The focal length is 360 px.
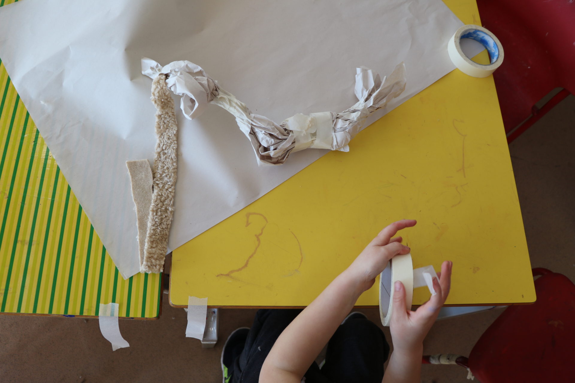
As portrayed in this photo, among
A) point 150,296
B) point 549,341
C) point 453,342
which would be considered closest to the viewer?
point 150,296

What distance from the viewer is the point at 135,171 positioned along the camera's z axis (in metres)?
0.62

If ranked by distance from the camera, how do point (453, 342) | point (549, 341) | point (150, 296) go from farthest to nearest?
point (453, 342) → point (549, 341) → point (150, 296)

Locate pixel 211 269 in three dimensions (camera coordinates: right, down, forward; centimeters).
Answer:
(-13, 13, 60)

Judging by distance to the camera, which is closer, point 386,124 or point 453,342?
point 386,124

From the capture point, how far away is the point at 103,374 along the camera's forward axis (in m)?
1.05

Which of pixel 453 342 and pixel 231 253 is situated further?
pixel 453 342

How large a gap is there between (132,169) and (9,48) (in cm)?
36

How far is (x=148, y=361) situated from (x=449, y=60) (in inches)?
44.5

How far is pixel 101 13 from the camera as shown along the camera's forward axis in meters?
0.71

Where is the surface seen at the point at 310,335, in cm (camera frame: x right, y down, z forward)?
(4, 24, 60)

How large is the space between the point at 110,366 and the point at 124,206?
2.30ft

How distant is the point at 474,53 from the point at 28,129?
89 centimetres

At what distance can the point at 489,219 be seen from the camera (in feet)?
2.18

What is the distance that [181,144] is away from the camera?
0.66m

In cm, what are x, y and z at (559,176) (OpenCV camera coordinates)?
(101, -5, 132)

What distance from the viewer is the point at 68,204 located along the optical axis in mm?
612

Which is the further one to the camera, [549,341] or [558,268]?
[558,268]

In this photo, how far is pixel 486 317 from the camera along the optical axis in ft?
3.90

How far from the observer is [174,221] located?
0.62 metres

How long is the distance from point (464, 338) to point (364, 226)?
2.64 ft

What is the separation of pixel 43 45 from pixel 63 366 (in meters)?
0.89

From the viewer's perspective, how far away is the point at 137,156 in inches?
25.2
